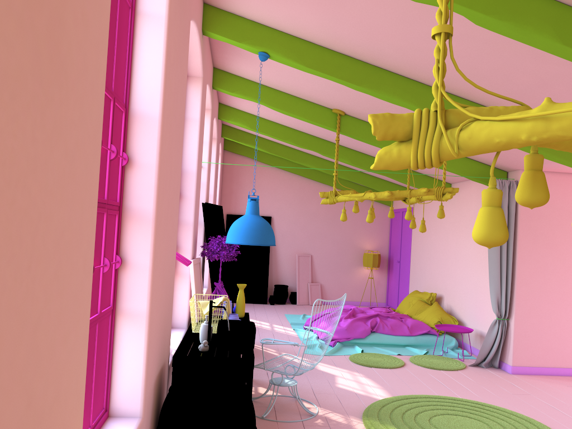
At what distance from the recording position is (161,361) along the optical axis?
3547mm

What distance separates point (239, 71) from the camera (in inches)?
271

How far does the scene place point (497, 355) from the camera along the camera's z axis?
729 cm

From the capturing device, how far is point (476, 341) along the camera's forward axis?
26.7ft

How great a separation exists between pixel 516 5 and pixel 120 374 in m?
3.39

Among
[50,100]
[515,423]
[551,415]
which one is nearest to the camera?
[50,100]

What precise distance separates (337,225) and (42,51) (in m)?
12.0

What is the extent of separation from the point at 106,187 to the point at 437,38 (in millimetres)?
1793

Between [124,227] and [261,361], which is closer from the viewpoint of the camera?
[124,227]

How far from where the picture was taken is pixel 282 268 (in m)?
12.8

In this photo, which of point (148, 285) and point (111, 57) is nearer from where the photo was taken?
point (111, 57)

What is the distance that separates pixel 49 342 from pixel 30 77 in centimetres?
69

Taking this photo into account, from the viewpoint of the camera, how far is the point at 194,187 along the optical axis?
218 inches

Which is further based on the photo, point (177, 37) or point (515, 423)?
point (515, 423)

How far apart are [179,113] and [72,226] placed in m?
2.36

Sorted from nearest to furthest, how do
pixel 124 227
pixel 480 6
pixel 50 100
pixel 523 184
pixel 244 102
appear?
pixel 50 100, pixel 523 184, pixel 124 227, pixel 480 6, pixel 244 102

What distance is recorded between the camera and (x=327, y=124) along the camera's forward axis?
7205 millimetres

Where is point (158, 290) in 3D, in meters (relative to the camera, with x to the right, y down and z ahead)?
(-0.82, 0.45, 3.21)

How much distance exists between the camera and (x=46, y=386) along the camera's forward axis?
1.33 metres

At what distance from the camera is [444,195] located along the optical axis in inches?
245

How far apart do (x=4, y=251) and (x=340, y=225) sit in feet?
39.7

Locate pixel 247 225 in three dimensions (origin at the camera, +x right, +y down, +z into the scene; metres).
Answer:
(-0.39, 0.06, 4.92)

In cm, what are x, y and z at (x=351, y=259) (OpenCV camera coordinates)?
(172, 103, 1300)
